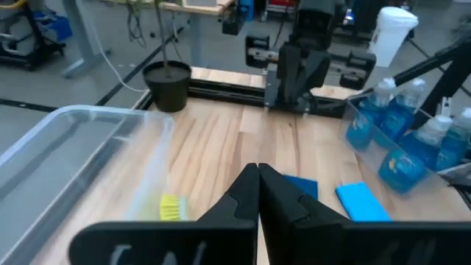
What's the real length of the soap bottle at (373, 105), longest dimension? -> 16.6 centimeters
